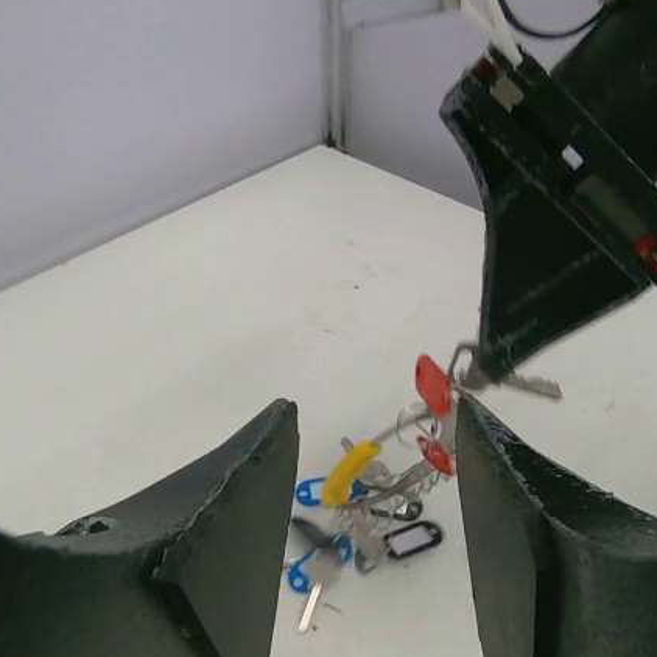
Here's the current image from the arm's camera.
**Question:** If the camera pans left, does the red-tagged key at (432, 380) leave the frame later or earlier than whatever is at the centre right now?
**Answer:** earlier

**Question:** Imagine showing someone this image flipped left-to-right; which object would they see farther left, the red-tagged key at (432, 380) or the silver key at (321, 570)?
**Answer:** the red-tagged key

